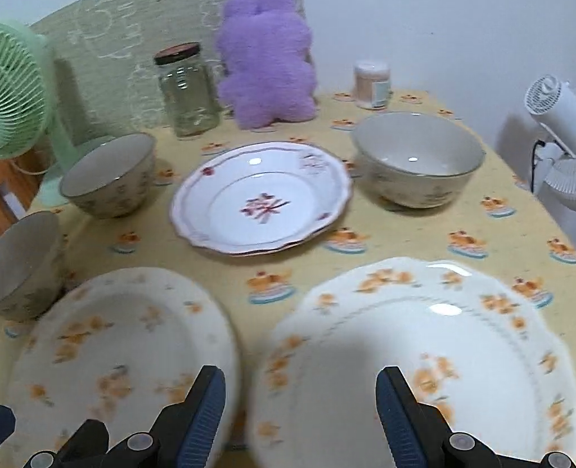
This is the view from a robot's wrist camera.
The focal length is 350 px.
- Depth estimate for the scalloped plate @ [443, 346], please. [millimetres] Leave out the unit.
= 215
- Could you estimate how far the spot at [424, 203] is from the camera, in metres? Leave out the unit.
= 0.298
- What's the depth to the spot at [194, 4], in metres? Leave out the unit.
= 0.451
